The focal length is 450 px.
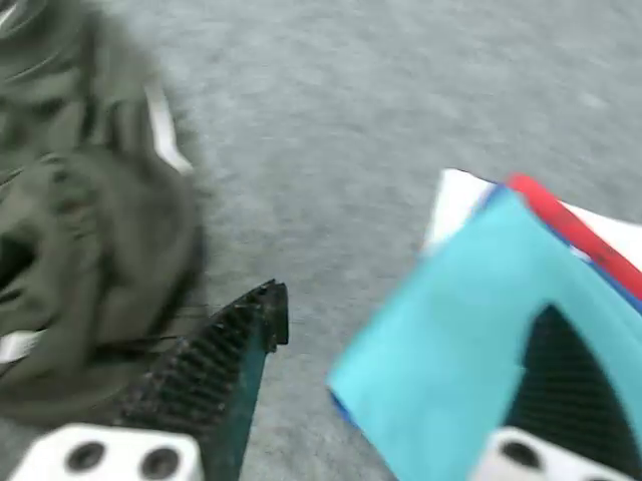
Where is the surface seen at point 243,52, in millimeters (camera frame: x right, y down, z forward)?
(-44, -111, 278)

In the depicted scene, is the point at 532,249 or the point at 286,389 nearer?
the point at 532,249

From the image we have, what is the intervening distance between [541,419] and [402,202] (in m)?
0.208

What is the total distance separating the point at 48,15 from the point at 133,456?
0.288 meters

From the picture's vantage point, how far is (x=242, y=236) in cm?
27.9

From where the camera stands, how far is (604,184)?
293 millimetres

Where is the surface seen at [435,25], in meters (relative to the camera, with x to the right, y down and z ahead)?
(0.075, -0.130, 0.285)

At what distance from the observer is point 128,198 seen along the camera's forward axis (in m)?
0.272

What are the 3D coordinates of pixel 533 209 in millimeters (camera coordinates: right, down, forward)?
(124, -14, 260)

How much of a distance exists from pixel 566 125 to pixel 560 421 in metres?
0.258

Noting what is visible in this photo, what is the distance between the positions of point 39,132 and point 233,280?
5.66 inches

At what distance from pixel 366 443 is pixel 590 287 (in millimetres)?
158

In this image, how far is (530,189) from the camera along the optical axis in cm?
26.6

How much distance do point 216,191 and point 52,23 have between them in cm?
13.8

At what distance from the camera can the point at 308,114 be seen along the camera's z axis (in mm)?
280

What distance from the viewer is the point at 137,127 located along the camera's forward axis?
27.5 centimetres

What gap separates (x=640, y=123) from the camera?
29.4cm

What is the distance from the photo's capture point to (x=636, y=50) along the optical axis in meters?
0.293

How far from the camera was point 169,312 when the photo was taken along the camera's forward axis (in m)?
0.277

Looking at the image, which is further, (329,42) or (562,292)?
(329,42)

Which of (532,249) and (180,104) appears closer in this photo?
(532,249)
